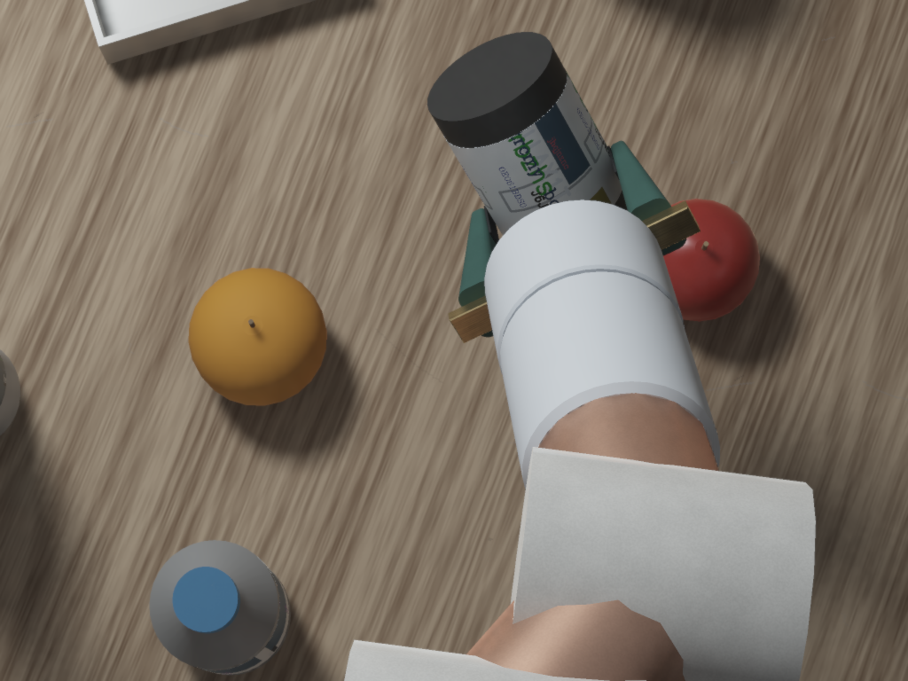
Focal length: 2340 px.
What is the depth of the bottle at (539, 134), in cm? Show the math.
Real size ≈ 5.8 cm
Edges: (467, 175), (586, 109)
Apparent size = √((586 - 467)² + (175 - 109)²) = 136 px
Depth = focal length · real size / apparent size = 2340 · 5.8 / 136 = 99.8 cm
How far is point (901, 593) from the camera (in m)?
1.202
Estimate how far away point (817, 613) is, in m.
1.201
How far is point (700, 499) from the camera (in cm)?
77.6
